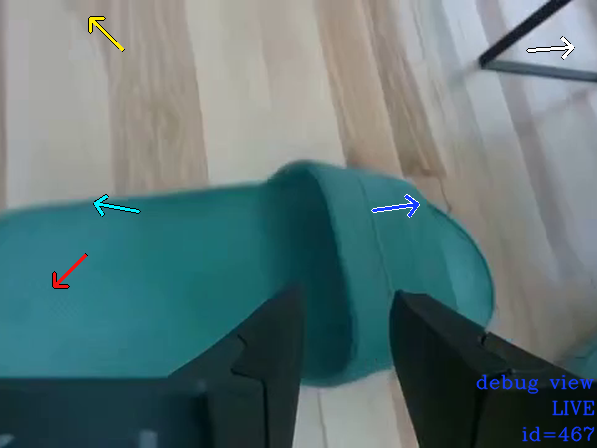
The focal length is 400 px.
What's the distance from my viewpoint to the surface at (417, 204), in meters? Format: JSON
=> {"result_m": 0.204}
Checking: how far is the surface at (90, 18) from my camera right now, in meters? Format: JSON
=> {"result_m": 0.217}
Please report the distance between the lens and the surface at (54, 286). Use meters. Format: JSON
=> {"result_m": 0.154}
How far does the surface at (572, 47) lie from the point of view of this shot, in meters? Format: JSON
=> {"result_m": 0.419}
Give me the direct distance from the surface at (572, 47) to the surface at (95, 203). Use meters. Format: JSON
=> {"result_m": 0.487}
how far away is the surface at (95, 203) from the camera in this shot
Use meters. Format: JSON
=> {"result_m": 0.171}
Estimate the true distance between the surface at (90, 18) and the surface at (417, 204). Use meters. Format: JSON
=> {"result_m": 0.200}
